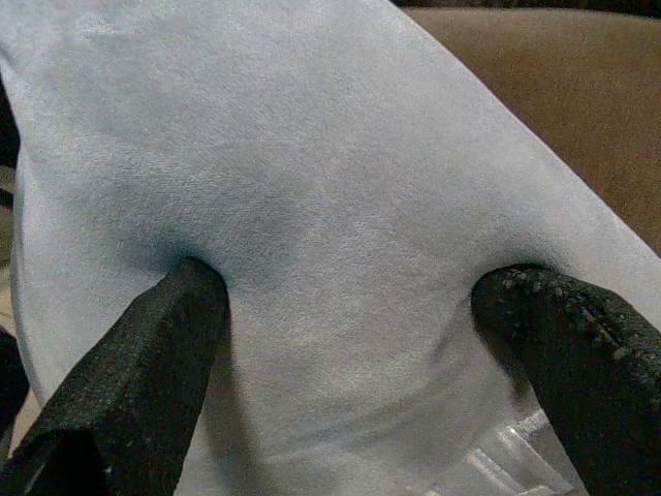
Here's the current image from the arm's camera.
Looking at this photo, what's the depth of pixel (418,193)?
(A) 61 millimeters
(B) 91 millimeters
(B) 91 millimeters

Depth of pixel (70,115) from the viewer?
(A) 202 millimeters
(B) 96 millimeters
(B) 96 millimeters

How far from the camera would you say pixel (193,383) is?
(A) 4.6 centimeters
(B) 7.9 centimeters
(B) 7.9 centimeters

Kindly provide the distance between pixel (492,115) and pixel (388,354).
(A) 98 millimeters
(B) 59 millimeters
(B) 59 millimeters

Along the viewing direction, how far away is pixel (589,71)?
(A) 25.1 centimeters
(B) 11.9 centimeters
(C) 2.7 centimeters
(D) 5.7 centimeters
(A) 25.1 centimeters

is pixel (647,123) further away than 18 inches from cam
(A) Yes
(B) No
(B) No

